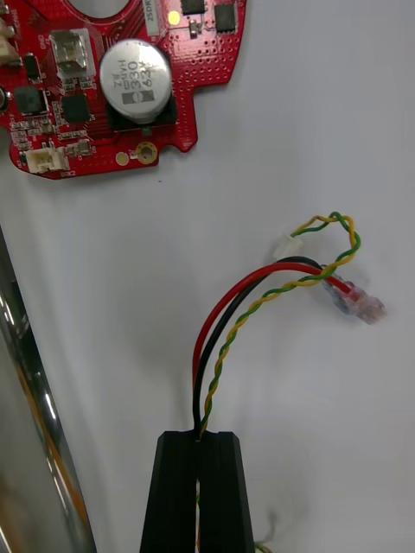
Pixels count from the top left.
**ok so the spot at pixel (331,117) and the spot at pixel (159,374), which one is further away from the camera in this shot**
spot at pixel (159,374)

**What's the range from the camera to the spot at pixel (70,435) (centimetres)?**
13.4

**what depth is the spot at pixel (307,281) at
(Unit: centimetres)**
10.7

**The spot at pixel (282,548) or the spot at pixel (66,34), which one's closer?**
spot at pixel (66,34)

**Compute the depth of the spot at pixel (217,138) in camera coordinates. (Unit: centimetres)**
9.8

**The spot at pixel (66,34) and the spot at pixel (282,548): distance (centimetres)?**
20.5

